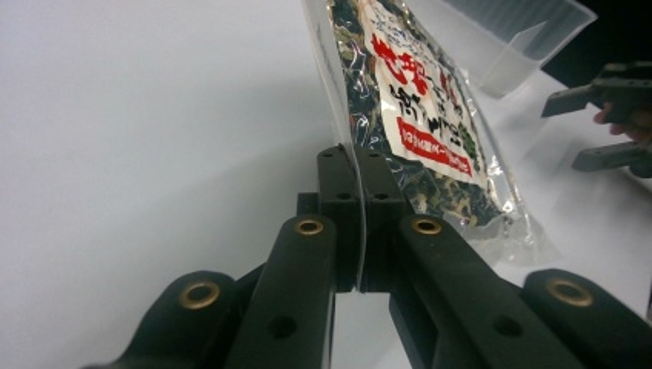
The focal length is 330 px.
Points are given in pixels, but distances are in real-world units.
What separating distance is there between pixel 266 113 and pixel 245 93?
0.025 m

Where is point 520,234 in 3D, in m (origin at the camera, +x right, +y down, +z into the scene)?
(0.143, 0.037, 0.245)

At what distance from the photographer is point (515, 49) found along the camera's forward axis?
385 millimetres

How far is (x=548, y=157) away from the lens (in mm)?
344

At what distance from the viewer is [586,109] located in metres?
0.452

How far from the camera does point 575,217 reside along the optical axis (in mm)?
293

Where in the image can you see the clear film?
(340, 102)

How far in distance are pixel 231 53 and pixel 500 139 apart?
0.271 metres

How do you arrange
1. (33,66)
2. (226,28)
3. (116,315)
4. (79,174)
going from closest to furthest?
(116,315)
(79,174)
(33,66)
(226,28)

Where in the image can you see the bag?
(419, 125)

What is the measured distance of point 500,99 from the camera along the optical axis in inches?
15.43

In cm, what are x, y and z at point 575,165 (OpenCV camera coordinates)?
(21.4, -1.7, 28.3)

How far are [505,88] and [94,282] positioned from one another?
0.414 metres

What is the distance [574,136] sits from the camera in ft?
1.291

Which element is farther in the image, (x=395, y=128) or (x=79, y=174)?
(x=79, y=174)

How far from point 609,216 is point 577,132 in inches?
5.22

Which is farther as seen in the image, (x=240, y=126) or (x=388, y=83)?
(x=240, y=126)

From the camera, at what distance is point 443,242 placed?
71 millimetres

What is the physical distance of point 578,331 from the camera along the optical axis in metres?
0.050
